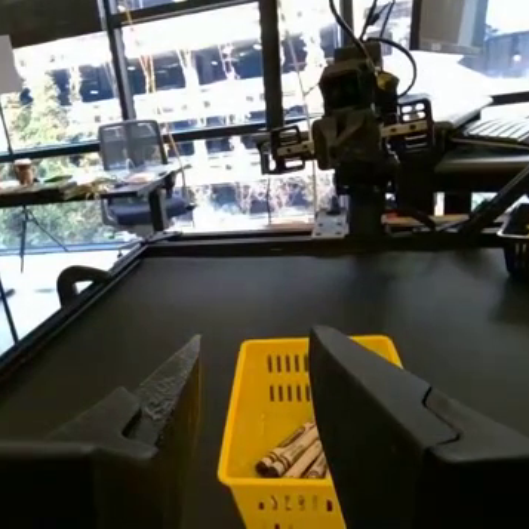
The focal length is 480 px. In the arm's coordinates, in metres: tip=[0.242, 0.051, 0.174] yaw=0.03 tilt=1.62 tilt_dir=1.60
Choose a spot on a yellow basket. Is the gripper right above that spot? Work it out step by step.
Yellow basket: pixel (282, 504)
Where the gripper would land: below the image
Error right in the image ≈ 0.015 m
Error up in the image ≈ 0.104 m
Image right, in the arm's axes = (cos(yaw), sin(yaw)) = (cos(0.03), sin(0.03)) = (1.000, 0.030)
Image up, in the arm's axes = (-sin(yaw), cos(yaw)) = (-0.030, 1.000)
Move = error right × image right + error up × image up = 0.015 × (1.000, 0.030) + 0.104 × (-0.030, 1.000) = (0.012, 0.104) m
New position = tip + move = (0.242, 0.051) + (0.012, 0.104) = (0.254, 0.155) m
Length of the move = √(0.012² + 0.104²) = 0.105 m
Lined up (within 0.02 m)? 0.105 ≥ 0.02, so no
